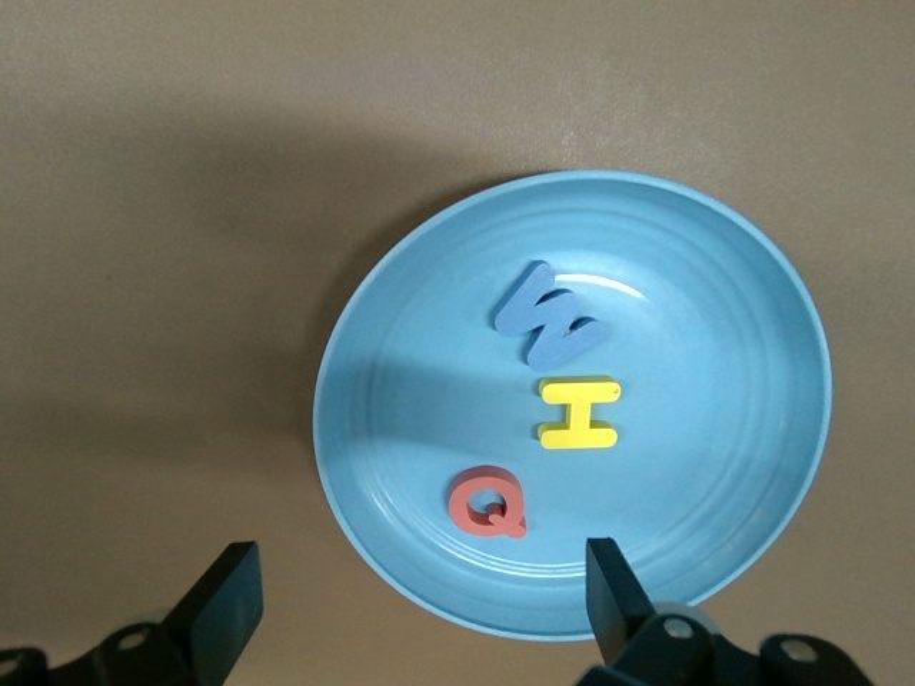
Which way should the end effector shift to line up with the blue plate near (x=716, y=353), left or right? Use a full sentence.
With the gripper as reference, the blue plate sits to the right.
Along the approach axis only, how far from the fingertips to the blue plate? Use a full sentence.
The approach-axis offset between the TCP and the blue plate is 0.064 meters.
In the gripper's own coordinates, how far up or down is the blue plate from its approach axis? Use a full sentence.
Seen from the wrist camera, the blue plate sits off the gripper axis vertically, at 0.049 meters up.
